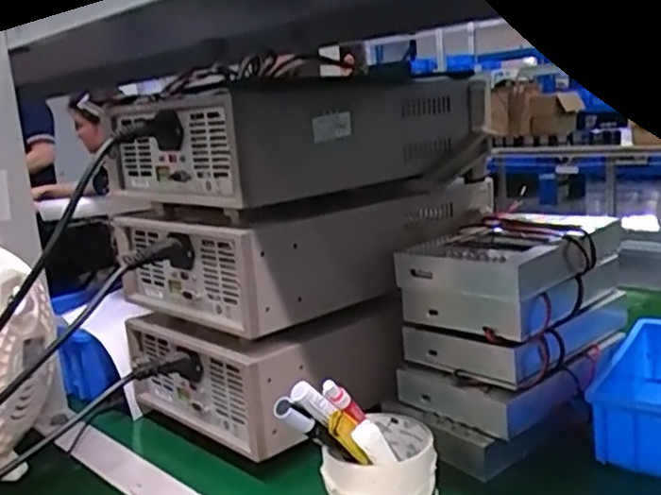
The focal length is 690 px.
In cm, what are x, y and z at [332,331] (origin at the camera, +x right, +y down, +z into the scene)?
(0.2, 7.6, 62.9)

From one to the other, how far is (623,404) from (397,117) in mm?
319

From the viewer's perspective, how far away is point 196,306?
0.63m

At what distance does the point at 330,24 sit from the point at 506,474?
634mm

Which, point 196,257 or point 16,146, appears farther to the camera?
point 16,146

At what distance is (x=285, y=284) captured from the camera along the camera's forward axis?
0.58 metres

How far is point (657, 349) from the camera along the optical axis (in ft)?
2.30

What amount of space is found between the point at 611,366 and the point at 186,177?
40.9cm

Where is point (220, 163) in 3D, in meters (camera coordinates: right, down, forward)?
(-0.092, -0.070, 0.578)

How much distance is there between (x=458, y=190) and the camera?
28.99 inches

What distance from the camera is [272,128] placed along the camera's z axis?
54.9 centimetres

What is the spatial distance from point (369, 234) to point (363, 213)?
0.081 ft

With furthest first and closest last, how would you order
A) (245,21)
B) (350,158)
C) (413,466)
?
(245,21), (350,158), (413,466)

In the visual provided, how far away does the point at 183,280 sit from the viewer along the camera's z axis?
642mm

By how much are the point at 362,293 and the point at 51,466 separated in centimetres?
32.8

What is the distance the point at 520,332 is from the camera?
0.56 m

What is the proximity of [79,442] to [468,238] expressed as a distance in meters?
0.43

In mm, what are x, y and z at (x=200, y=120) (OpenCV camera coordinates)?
(-107, -105, 570)

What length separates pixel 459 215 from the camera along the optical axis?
0.74 meters

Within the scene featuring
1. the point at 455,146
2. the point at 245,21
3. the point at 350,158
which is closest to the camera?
the point at 350,158

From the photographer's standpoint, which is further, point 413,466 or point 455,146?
point 455,146

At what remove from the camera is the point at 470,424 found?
0.59 m

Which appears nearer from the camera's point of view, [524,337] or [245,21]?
[524,337]
